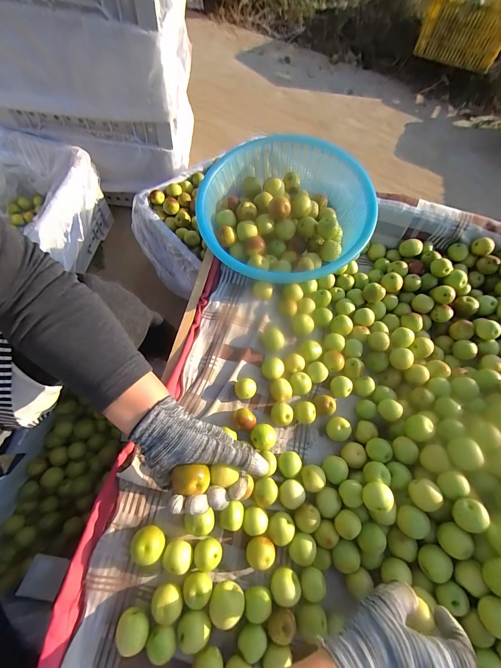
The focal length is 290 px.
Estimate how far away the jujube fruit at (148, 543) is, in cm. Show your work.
Endpoints: (148, 525), (148, 566)
Real span ~ 4.8 cm
Span in pixels = 566 - 525 = 41 px
Depth = focal length * real span / span in pixels = 290 * 4.8 / 41 = 34.0 cm
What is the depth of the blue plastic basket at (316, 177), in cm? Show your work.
Endpoints: (195, 208), (378, 208)
Real span ~ 30.7 cm
Span in pixels = 378 - 195 = 183 px
Depth = focal length * real span / span in pixels = 290 * 30.7 / 183 = 48.7 cm
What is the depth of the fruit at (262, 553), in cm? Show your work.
Endpoints: (261, 536), (261, 571)
Real span ~ 4.3 cm
Span in pixels = 571 - 536 = 35 px
Depth = focal length * real span / span in pixels = 290 * 4.3 / 35 = 35.6 cm
